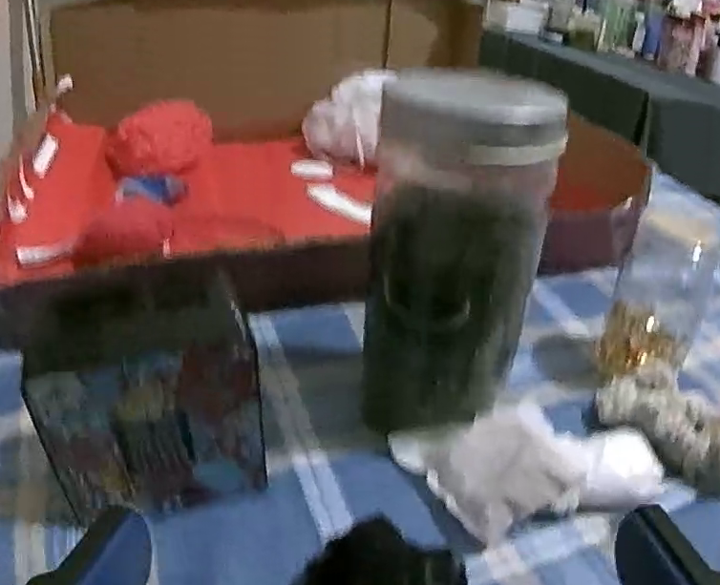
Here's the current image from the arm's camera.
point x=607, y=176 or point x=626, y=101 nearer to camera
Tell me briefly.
Point x=607, y=176 is closer to the camera.
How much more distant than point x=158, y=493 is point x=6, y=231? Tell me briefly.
8 centimetres.
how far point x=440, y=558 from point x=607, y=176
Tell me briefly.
Roughly 28 centimetres.
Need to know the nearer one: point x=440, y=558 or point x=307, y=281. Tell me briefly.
Point x=440, y=558 is nearer the lens.
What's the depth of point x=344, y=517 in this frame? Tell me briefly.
Its depth is about 18 centimetres.
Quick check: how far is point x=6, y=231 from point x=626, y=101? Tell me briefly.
Looks like 93 centimetres.
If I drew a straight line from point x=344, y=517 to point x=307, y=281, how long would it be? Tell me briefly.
They're about 12 centimetres apart.
